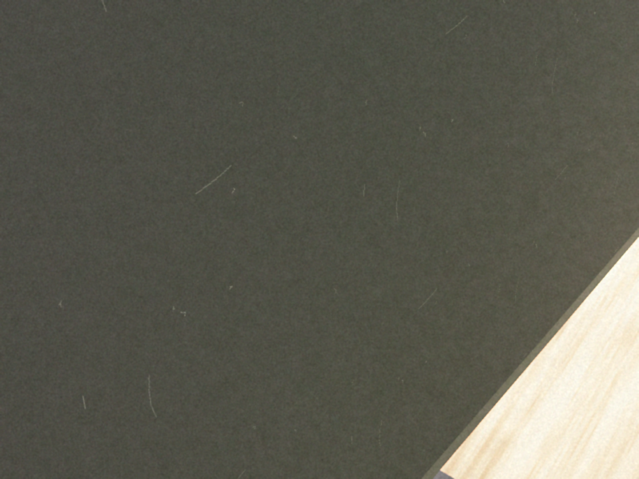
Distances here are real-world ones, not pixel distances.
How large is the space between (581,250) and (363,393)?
182mm

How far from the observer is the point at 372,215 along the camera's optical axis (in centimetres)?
26.8

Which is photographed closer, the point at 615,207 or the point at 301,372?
the point at 301,372

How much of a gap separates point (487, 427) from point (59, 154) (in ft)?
1.41

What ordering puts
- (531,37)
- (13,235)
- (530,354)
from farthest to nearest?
1. (530,354)
2. (531,37)
3. (13,235)

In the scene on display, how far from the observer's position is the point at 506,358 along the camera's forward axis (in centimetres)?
42.1

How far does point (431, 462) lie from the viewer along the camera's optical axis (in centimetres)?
39.3

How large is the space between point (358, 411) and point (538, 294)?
0.14m

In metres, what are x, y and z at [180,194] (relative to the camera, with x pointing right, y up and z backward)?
(-0.028, 0.009, -0.196)

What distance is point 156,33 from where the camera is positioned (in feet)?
0.57

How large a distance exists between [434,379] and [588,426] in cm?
23.2

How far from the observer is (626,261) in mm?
678

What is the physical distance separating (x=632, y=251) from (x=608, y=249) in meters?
0.21

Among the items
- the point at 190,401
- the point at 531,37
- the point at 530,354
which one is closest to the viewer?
the point at 190,401

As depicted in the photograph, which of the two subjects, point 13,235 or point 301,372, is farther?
point 301,372

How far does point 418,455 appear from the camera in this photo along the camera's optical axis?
377 mm

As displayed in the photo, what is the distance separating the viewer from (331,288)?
265 millimetres

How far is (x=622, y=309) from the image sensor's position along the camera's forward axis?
2.092 feet

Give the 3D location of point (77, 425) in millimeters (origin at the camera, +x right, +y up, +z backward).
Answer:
(-49, -37, -198)

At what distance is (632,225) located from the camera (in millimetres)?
514

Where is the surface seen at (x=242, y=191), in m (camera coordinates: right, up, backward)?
(-0.017, 0.010, -0.214)

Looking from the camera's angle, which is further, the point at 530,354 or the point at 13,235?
the point at 530,354

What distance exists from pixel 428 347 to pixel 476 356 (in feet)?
0.17
